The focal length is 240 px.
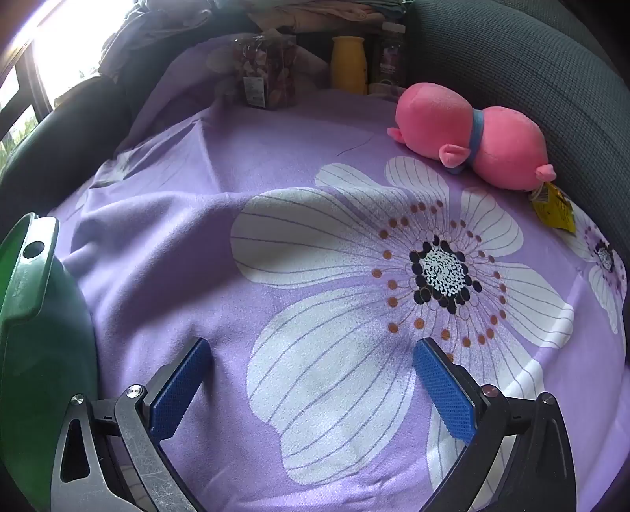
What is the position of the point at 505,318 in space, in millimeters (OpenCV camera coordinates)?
(116, 29, 110)

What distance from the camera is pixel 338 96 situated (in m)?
0.310

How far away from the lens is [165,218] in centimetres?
12.9

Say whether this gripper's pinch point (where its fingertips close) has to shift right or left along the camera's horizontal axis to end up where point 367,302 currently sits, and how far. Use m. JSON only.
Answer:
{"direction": "right", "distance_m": 0.026}

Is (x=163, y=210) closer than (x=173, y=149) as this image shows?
Yes

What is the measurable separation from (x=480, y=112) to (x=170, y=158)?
0.319 metres

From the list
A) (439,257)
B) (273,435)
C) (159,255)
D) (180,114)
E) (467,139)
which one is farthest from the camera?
(180,114)

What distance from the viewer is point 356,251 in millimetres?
137

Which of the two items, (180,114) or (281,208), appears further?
(180,114)

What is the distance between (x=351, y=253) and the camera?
0.447 feet

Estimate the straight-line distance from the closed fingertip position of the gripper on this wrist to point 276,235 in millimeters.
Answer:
60

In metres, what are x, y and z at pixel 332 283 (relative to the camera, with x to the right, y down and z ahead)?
(0.010, 0.007, 0.126)

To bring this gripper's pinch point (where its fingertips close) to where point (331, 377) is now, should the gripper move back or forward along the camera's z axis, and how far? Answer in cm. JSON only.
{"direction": "back", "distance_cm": 3.0}

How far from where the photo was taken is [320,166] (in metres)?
0.193

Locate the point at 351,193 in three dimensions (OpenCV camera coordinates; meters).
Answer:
(0.023, -0.047, 0.142)

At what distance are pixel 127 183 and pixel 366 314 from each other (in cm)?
27.4

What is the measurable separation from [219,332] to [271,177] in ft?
0.421

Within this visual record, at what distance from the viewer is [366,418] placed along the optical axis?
0.286 feet

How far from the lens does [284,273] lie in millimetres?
128

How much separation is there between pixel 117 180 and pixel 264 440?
1.013ft

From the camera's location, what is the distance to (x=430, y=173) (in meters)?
0.190

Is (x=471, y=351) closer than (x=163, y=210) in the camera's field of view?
Yes

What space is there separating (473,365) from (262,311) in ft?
0.365

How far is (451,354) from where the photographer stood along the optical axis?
10.2 centimetres

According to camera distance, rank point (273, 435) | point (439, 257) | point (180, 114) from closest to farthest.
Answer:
point (273, 435), point (439, 257), point (180, 114)

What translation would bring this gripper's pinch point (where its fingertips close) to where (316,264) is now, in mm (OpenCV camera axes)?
(1, -40, 3)

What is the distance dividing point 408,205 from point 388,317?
7.8 cm
